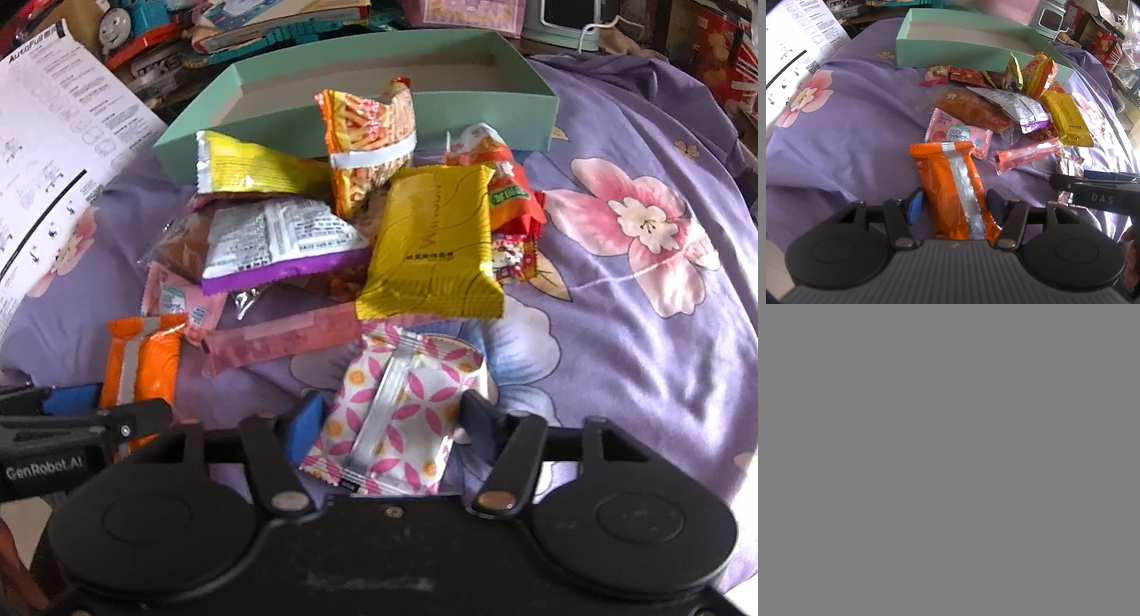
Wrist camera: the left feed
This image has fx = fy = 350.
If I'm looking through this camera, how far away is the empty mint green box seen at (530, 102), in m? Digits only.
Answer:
0.239
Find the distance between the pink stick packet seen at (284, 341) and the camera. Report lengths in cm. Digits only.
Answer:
18.4
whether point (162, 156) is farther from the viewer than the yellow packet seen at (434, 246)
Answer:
yes
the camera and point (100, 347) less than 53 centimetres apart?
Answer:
yes
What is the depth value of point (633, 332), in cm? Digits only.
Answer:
17.4
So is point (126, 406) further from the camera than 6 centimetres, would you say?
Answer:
yes
